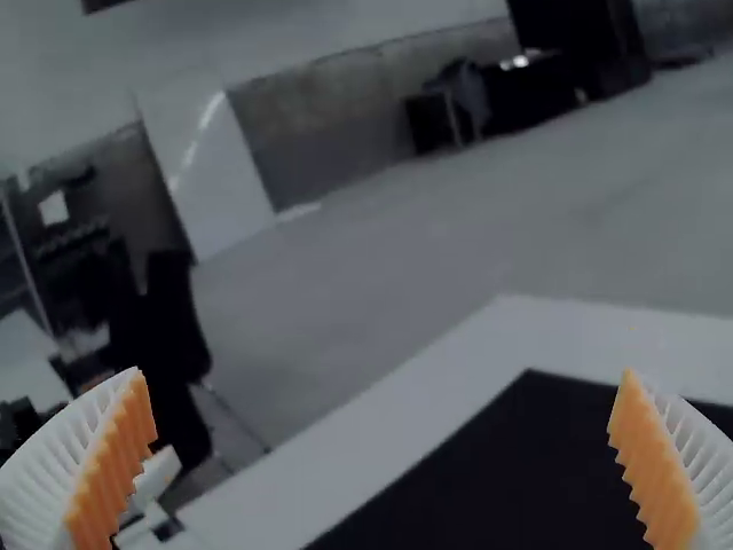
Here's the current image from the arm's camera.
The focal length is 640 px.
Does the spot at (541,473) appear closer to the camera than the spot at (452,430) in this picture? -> Yes.
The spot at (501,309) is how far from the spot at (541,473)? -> Somewhere around 563 mm.
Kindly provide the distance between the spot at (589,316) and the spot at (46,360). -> Roughly 1693 mm.
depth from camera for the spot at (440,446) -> Roughly 870 mm.
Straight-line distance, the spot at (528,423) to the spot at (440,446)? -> The distance is about 130 mm.
